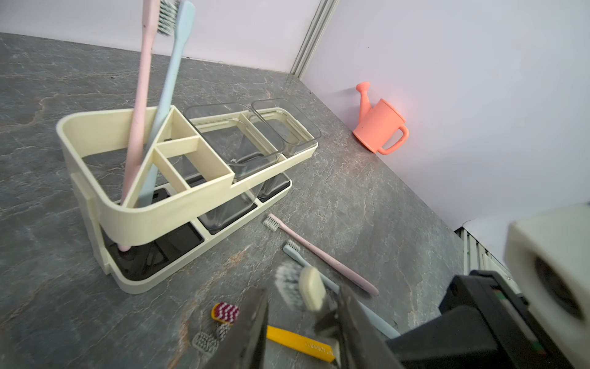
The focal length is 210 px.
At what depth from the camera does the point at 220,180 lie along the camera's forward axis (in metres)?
0.146

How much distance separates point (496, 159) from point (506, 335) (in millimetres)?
616

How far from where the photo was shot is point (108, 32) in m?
0.368

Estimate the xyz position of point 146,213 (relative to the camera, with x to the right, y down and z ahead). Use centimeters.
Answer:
(-8.1, 1.6, 11.1)

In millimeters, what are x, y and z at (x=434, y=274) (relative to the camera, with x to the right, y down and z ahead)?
(261, 164, 394)

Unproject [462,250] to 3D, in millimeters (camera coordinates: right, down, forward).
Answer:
(407, 158, 511)

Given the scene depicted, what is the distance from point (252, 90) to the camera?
0.506 m

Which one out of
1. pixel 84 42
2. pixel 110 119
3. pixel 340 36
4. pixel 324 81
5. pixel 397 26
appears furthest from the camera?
pixel 324 81

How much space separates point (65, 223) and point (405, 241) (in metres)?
0.486

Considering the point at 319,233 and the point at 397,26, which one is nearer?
the point at 319,233

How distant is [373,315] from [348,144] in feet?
1.339

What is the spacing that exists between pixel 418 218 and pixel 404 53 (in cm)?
42.5

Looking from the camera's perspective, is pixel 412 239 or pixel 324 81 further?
pixel 324 81

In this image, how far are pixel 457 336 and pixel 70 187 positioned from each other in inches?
12.40

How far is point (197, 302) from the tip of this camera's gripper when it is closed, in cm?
14.3

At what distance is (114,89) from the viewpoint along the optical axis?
0.301 meters

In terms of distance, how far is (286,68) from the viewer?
746mm

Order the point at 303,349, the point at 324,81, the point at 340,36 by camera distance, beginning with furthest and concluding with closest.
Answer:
the point at 324,81
the point at 340,36
the point at 303,349

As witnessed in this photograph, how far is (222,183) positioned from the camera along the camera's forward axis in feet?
0.494

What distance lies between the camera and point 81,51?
315 millimetres

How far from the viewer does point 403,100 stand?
60.9cm

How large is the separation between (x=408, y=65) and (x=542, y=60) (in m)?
0.263

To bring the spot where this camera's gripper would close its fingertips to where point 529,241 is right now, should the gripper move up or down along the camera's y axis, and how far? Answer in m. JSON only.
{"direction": "up", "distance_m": 0.035}

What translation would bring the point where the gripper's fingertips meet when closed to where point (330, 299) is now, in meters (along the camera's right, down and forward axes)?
(0.040, 0.086, 0.163)

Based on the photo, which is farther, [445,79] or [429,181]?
[429,181]

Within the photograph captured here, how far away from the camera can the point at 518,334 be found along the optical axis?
3.56 inches

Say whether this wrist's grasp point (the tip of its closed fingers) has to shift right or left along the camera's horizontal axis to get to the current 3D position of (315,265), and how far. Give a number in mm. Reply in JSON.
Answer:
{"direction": "right", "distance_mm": 23}
